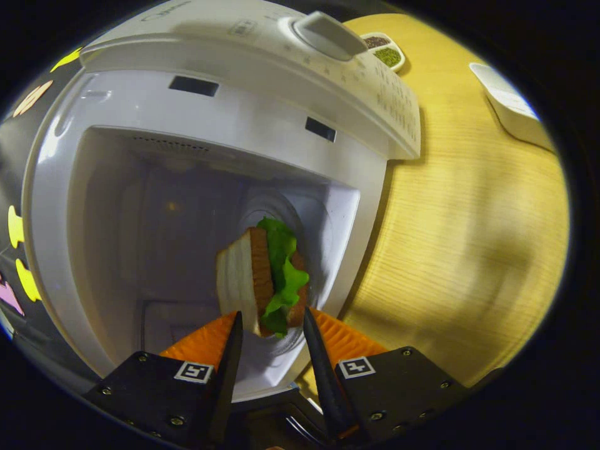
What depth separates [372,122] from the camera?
97 mm

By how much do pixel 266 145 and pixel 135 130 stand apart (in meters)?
0.06

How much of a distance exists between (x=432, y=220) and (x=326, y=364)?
0.486 ft

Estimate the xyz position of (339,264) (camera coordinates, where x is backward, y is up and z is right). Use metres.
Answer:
(-0.163, -0.037, 0.033)

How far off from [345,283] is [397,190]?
11.2cm

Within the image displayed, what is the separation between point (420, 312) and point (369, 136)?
16.6 centimetres

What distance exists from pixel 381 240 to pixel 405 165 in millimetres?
86

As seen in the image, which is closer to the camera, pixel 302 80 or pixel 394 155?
pixel 302 80

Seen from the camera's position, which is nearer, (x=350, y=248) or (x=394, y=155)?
(x=394, y=155)

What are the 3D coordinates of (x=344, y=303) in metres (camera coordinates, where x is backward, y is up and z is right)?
(-0.206, -0.099, 0.053)

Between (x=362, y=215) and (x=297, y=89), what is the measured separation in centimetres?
11.7

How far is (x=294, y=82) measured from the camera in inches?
2.66

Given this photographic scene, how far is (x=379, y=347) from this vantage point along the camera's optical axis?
0.268 feet

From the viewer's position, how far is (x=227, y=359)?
7.0cm

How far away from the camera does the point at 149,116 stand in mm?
55

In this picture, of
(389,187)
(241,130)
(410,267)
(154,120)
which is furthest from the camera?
(389,187)

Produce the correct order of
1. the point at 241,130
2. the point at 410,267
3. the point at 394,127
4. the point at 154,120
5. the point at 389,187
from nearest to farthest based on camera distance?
the point at 154,120, the point at 241,130, the point at 394,127, the point at 410,267, the point at 389,187

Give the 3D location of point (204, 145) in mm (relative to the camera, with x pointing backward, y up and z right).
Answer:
(-83, 45, -46)

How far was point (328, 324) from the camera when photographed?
0.370 feet

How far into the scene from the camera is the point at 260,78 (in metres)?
0.06

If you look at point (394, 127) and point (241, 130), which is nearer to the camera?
point (241, 130)

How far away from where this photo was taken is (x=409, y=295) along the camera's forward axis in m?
0.15

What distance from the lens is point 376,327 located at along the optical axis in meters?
0.17
